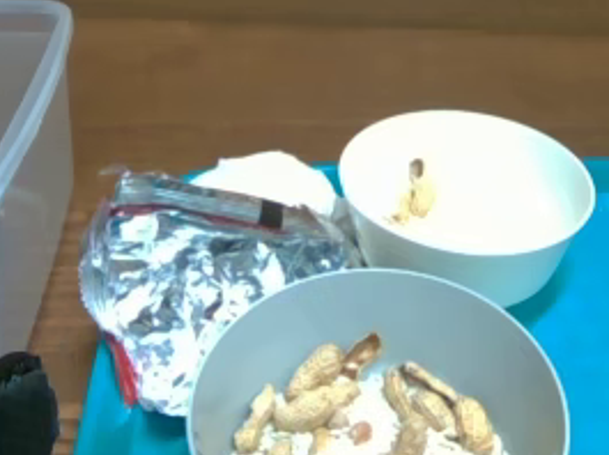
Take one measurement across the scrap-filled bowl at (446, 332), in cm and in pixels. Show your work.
True size ≈ 12.0 cm
Opposite edges: (191, 404), (566, 404)
Size in pixels = 566 − 191 = 375 px
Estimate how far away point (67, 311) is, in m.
0.32
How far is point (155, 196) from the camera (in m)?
0.28
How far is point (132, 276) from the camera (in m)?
0.29
